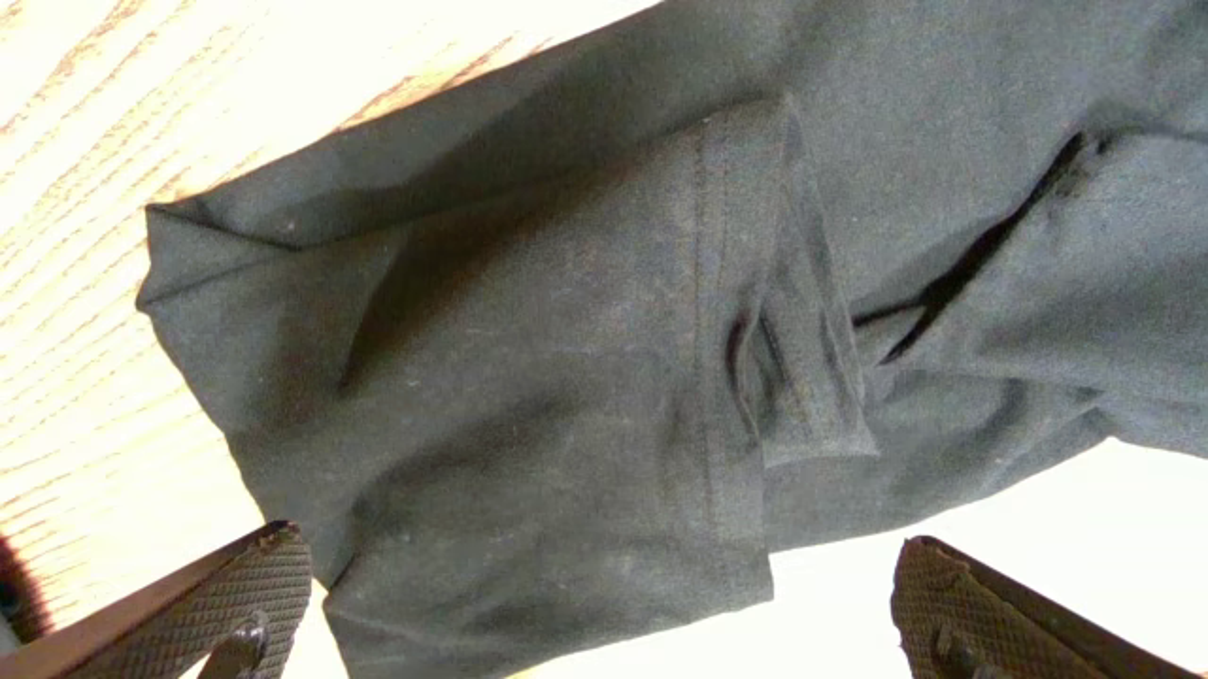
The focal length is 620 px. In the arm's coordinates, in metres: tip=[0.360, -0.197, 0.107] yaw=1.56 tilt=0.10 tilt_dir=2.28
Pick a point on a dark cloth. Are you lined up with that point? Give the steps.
Dark cloth: pixel (703, 395)
Spot straight below the gripper: (578, 320)
Offset right in the image: about 0.041 m
Offset up in the image: about -0.027 m
Image right, in the arm's axes = (cos(yaw), sin(yaw)) = (cos(1.56), sin(1.56)) = (0.011, 1.000)
Image up, in the arm's axes = (-sin(yaw), cos(yaw)) = (-1.000, 0.011)
Move = offset right * image right + offset up * image up = 0.041 * (0.011, 1.000) + (-0.027) * (-1.000, 0.011) = (0.027, 0.041) m
Goal = tip + move = (0.360, -0.197) + (0.027, 0.041) = (0.387, -0.156) m
Length of the move = sqrt(0.027^2 + 0.041^2) = 0.049 m
Lined up (within 0.02 m)? 0.049 >= 0.02, so no
